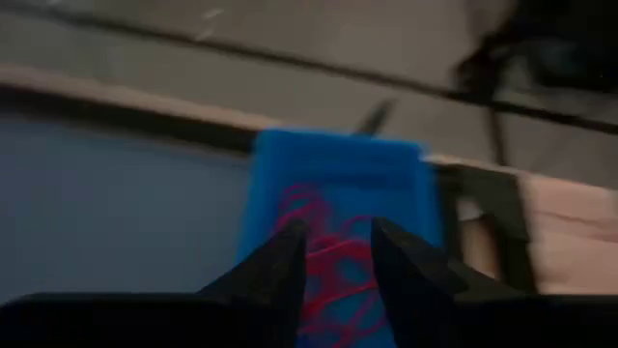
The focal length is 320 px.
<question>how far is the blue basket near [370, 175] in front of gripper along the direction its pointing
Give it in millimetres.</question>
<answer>131 mm</answer>
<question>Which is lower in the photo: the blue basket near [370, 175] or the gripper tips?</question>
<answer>the gripper tips</answer>
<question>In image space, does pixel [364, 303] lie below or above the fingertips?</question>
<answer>below</answer>
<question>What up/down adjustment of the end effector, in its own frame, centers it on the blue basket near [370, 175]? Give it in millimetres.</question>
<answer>down: 28 mm</answer>
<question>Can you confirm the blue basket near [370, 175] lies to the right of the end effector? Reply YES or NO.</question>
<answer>YES</answer>
